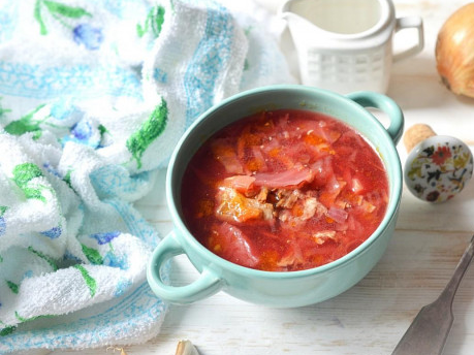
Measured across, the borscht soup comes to 10 centimetres.
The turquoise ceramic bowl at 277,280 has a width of 10 centimetres.
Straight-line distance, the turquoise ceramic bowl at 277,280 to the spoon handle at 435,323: 9 centimetres.
